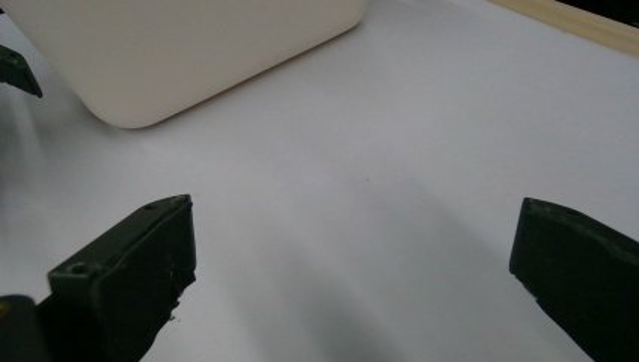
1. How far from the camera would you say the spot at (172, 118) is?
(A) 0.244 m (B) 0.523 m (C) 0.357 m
(A) 0.244 m
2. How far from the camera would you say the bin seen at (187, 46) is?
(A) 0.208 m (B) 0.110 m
(A) 0.208 m
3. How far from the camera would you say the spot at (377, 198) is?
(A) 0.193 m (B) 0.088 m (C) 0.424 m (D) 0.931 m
(A) 0.193 m
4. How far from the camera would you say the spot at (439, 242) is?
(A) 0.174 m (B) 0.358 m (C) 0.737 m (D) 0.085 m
(A) 0.174 m
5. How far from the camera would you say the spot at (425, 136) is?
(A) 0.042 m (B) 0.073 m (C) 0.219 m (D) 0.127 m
(C) 0.219 m
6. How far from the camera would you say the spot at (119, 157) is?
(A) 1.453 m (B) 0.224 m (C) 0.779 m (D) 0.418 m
(B) 0.224 m
